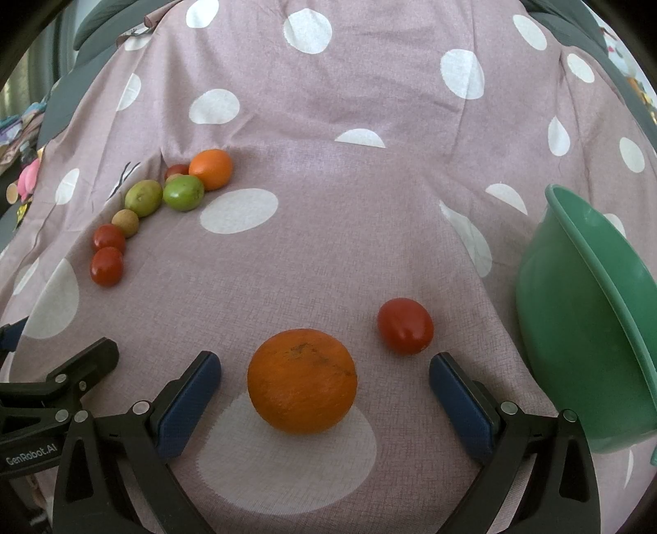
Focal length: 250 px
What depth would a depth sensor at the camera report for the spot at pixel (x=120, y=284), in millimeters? 139 mm
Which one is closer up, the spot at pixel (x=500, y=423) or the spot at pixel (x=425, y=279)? The spot at pixel (x=500, y=423)
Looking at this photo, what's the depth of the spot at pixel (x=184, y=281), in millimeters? 146 mm
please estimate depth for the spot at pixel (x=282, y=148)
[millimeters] 231 mm
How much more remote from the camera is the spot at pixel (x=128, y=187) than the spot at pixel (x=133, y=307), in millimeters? 50 mm
